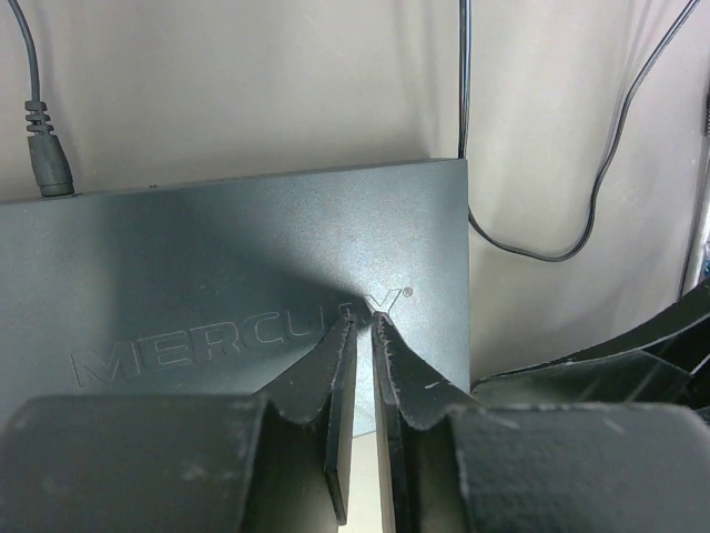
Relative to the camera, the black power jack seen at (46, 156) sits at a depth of 12.4 centimetres.
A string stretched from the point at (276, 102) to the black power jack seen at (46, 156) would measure 7.2 centimetres.
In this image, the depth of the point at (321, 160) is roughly 16.2 centimetres.
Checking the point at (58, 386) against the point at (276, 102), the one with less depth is the point at (58, 386).
